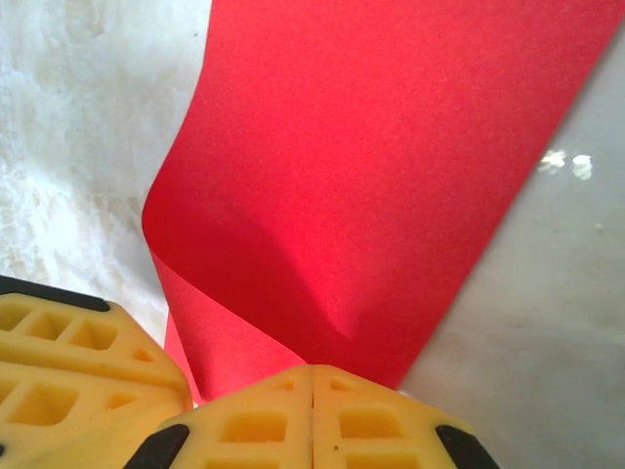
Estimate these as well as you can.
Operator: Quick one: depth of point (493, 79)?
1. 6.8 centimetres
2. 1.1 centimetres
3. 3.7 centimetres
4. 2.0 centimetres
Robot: 1. 6.8 centimetres
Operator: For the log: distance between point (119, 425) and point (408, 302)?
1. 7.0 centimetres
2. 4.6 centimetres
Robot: 1. 7.0 centimetres
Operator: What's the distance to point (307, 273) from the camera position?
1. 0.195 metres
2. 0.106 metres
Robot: 2. 0.106 metres
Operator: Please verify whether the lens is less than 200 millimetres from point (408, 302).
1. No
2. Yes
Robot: 2. Yes
